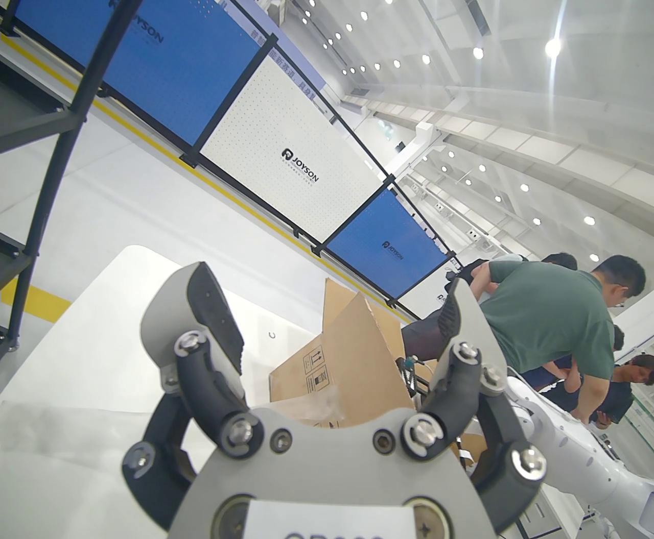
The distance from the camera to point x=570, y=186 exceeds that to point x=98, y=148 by 10.2 ft.
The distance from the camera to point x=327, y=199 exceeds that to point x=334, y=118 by 1.3 ft.
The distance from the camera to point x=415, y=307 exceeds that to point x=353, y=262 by 2.3 ft.
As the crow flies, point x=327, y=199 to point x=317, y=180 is 0.7 ft.
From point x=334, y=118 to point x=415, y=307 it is 9.2 ft.
